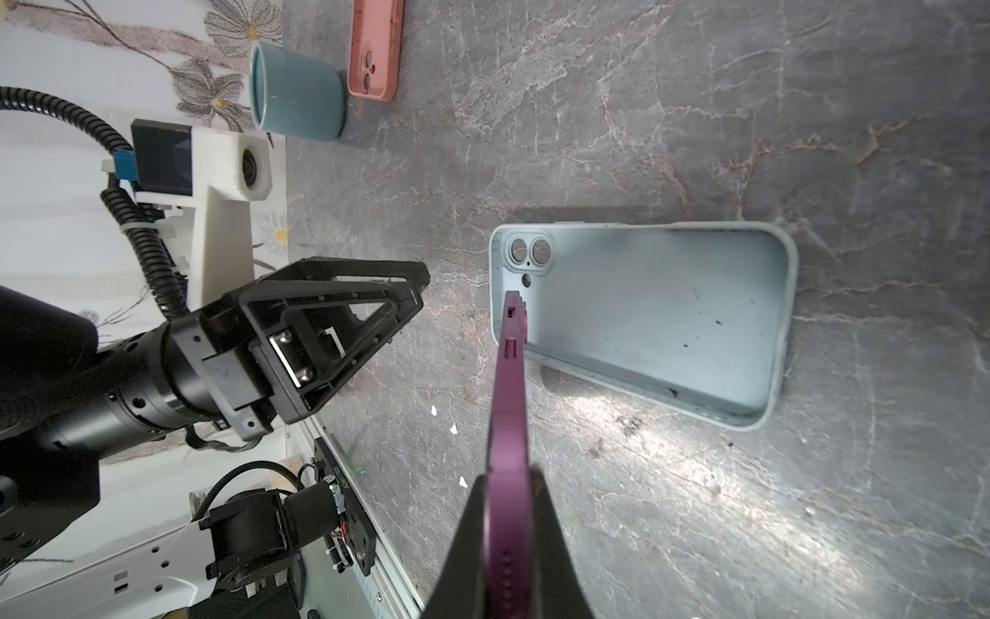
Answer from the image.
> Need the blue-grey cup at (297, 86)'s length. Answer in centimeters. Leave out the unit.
10.3
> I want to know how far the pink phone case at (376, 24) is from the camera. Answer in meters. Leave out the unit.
0.309
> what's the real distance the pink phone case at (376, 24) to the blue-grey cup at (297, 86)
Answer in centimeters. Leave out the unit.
10.0
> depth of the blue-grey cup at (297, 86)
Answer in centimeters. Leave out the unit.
34.0
